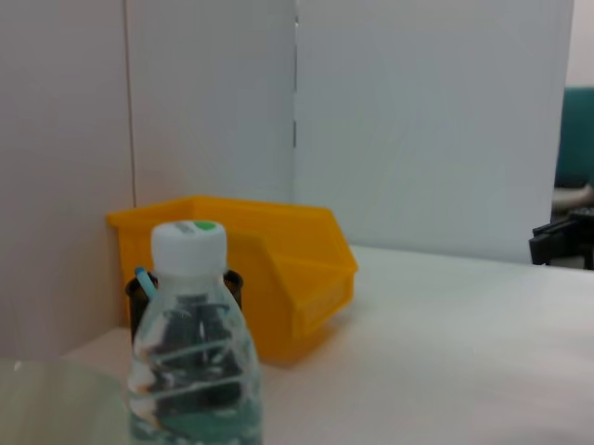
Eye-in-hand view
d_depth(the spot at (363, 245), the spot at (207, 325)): 27.1in
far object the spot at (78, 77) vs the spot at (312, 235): the spot at (312, 235)
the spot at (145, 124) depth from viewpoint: 23.7in
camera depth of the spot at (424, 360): 20.2in
